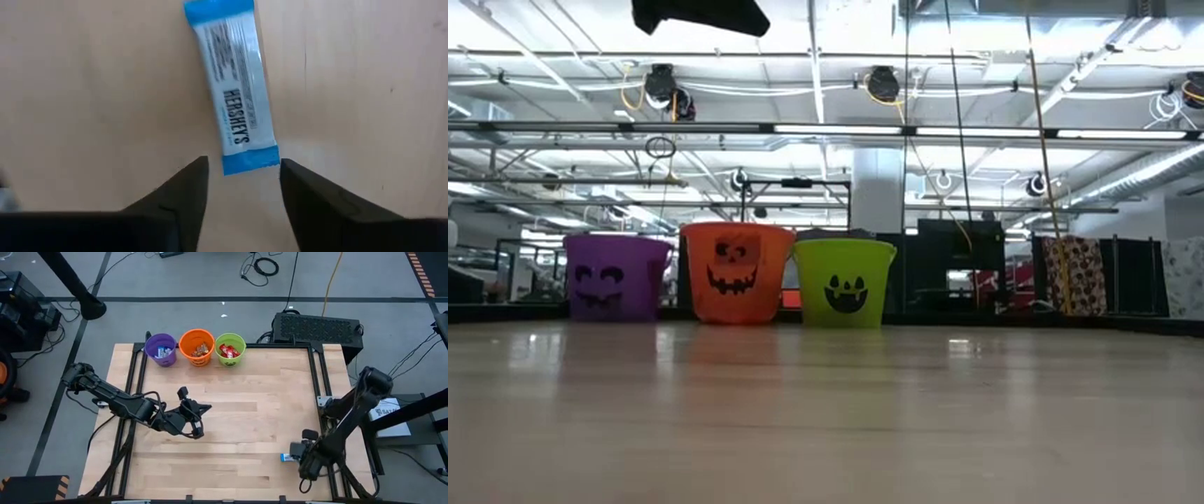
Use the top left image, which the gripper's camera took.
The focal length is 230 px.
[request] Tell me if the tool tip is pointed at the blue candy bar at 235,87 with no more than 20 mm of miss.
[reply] no
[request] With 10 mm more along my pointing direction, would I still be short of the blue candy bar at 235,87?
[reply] yes
